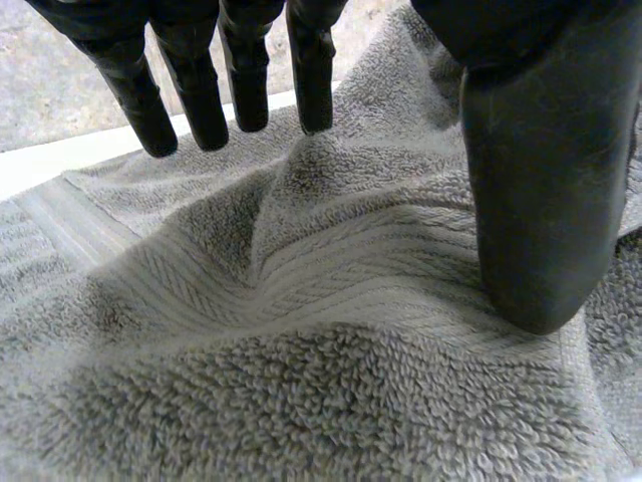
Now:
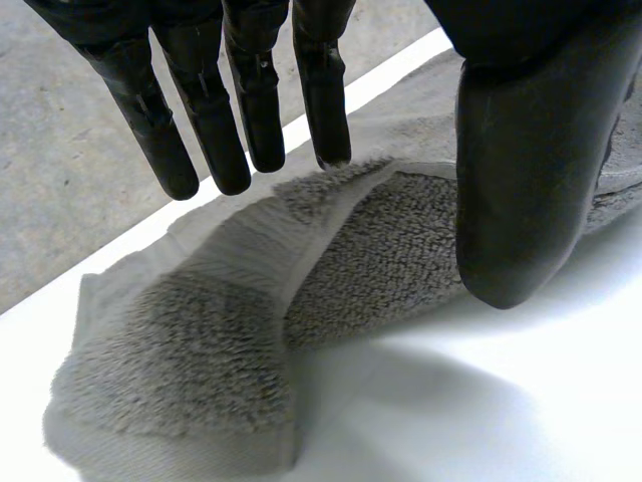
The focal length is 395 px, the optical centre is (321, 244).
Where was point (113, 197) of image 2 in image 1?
[34, 106]
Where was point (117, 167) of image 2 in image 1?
[47, 77]
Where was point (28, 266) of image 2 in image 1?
out of view
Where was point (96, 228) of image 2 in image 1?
[4, 131]
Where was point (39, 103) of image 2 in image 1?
out of view
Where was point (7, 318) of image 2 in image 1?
out of view
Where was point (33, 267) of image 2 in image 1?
out of view
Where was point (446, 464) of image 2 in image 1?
out of view
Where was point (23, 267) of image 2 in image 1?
out of view
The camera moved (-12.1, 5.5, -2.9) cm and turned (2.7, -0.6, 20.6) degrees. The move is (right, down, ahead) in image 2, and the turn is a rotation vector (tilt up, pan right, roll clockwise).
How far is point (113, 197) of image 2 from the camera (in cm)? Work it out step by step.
Same point in image 1: (34, 106)
Lens distortion: small
Corrected for the turn = (34, 106) rotated by (-2.7, 0.6, -20.6) degrees = (16, 234)
Disparity in x = 16 - 113 = -97 px
Pixels from centre = 16 - 321 = -305 px
Depth = (focal length · move right - pixels from centre · move ahead) / disparity = (395 · (-12.1) - (-305) · (-2.9)) / (-97) = (-4779.5 - 884.5) / (-97) = -5664 / (-97) = 58.4 cm
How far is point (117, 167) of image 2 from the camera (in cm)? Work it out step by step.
Same point in image 1: (47, 77)
Lens distortion: small
Corrected for the turn = (47, 77) rotated by (-2.7, 0.6, -20.6) degrees = (19, 203)
Disparity in x = 19 - 117 = -98 px
Pixels from centre = 19 - 321 = -302 px
Depth = (focal length · move right - pixels from centre · move ahead) / disparity = (395 · (-12.1) - (-302) · (-2.9)) / (-98) = (-4779.5 - 875.8) / (-98) = -5655.3 / (-98) = 57.7 cm
